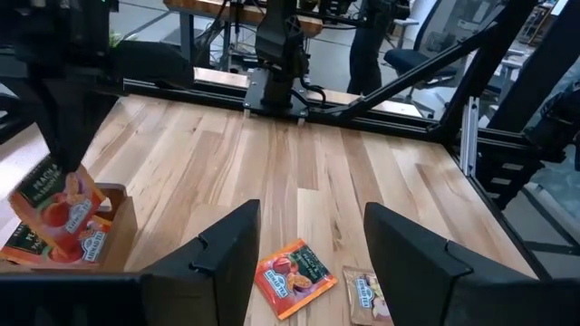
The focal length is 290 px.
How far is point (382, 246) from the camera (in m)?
0.09
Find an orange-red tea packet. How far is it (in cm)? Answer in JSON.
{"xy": [293, 279], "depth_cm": 30.7}
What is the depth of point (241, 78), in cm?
69.8
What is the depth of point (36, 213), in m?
0.22
